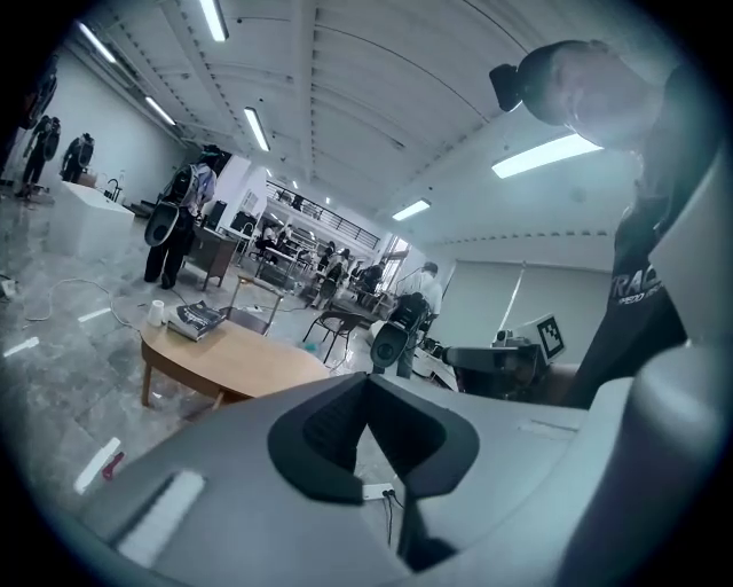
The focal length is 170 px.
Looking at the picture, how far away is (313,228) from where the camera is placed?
16.184 feet

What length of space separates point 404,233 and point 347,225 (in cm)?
176.6

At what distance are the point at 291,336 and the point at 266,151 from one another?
4.384 meters

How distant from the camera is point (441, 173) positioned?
6.806ft

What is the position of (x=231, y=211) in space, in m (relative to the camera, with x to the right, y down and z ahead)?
(-3.346, -1.985, 3.452)

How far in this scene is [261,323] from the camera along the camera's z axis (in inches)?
46.98

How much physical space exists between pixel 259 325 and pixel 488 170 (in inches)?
112.53

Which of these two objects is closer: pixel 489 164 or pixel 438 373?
pixel 489 164

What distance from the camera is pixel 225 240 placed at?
1.837 m

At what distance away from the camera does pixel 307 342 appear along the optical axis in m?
2.180

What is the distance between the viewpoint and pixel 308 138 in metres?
2.276

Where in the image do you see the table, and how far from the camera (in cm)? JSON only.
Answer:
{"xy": [235, 359], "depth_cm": 65.8}

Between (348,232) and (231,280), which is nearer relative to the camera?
(231,280)

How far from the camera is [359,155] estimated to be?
2457mm

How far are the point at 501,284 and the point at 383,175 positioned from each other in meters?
2.943

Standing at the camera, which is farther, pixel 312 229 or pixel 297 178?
pixel 312 229

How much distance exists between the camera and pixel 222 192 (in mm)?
3425

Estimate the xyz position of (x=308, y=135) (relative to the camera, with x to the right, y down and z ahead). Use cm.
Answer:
(-95.5, -258.9, 222.5)
